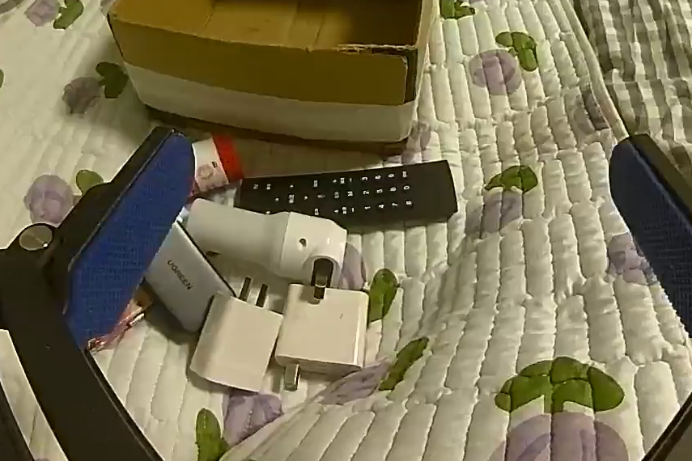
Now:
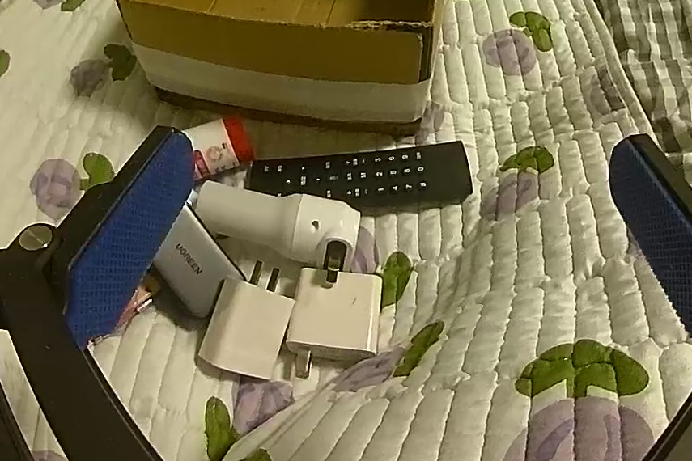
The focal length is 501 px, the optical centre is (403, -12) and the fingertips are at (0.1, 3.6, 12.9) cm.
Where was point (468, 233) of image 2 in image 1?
[453, 251]
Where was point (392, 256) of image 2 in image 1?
[378, 273]
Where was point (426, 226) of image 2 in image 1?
[412, 243]
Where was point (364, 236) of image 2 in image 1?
[351, 253]
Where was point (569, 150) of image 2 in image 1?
[553, 169]
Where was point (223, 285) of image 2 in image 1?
[213, 301]
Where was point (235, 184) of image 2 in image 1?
[224, 202]
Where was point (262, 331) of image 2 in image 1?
[251, 345]
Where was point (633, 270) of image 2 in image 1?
[612, 289]
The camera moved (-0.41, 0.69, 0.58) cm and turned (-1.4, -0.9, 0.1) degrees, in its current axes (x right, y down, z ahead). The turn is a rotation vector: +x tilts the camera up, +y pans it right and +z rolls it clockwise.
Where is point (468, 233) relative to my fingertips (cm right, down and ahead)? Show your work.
In image 1: (453, 251)
Lens distortion: too large to triangulate
Depth ≈ 28.6 cm
Right of the camera ≈ 4.0 cm
Down from the camera ≈ 15.4 cm
From the fingertips = (right, down, depth) − fingertips = (4.0, 15.4, 28.6) − (0.1, 3.6, 12.9) = (3.9, 11.8, 15.7) cm
Would closing now pinch that exact spot? no
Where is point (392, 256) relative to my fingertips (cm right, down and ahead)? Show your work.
In image 1: (378, 273)
Lens distortion: too large to triangulate
Depth ≈ 28.3 cm
Right of the camera ≈ -0.7 cm
Down from the camera ≈ 16.9 cm
From the fingertips = (right, down, depth) − fingertips = (-0.7, 16.9, 28.3) − (0.1, 3.6, 12.9) = (-0.8, 13.3, 15.4) cm
Would closing now pinch that exact spot? no
